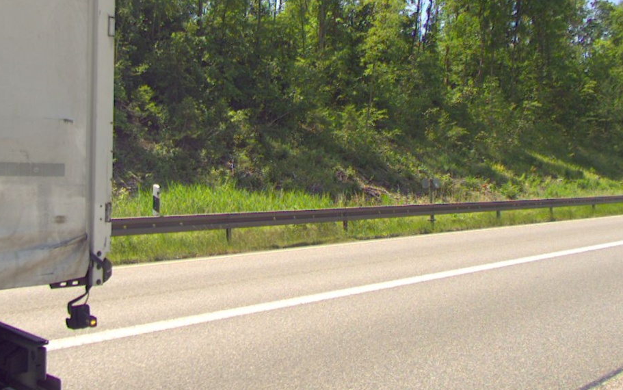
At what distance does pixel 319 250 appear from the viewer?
1367 cm

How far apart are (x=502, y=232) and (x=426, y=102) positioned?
151 ft

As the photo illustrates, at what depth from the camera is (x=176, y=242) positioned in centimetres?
1303

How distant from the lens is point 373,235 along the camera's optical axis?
56.6 feet

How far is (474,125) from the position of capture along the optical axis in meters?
67.5

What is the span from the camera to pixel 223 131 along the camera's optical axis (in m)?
35.1

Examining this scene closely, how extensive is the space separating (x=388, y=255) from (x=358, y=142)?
35.8m

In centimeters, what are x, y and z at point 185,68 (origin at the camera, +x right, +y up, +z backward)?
(-771, 750, -4099)

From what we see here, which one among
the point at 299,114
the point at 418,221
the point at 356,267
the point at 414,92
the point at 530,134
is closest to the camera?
the point at 356,267

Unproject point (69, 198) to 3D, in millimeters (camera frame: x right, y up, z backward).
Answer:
(-9383, -160, -25356)

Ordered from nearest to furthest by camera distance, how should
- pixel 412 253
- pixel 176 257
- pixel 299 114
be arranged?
pixel 176 257 < pixel 412 253 < pixel 299 114

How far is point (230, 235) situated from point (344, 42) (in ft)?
175

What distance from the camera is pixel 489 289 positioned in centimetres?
940

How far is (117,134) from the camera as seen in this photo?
34.9 metres

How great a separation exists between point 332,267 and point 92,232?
4.02 meters

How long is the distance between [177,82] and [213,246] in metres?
28.2

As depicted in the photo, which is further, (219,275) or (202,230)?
(202,230)

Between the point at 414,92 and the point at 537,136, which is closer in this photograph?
the point at 414,92

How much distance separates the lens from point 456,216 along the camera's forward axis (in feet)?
71.5

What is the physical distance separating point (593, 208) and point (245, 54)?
1126 inches

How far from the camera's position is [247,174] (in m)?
35.9

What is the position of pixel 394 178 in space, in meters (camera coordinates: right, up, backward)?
(5.14, 1.07, -45.51)

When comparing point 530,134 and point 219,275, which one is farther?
point 530,134
